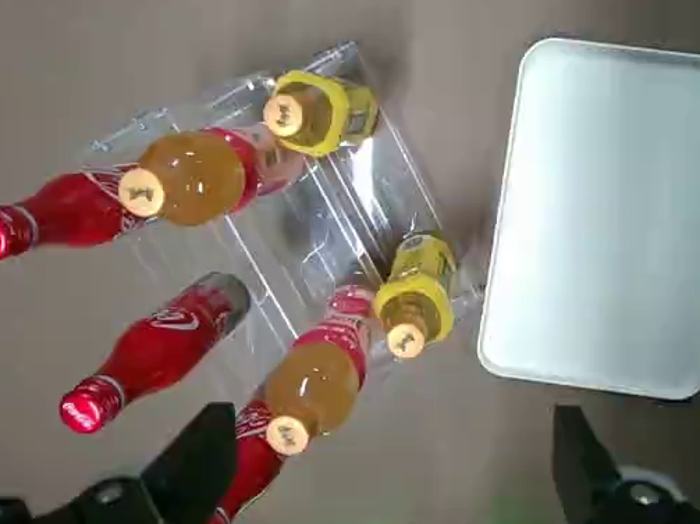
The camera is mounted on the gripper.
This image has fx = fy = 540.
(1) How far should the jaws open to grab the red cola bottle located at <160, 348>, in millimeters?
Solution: Close to 49 millimeters.
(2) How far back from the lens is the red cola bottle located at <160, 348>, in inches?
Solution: The camera is 14.3 inches from the red cola bottle located at <160, 348>.
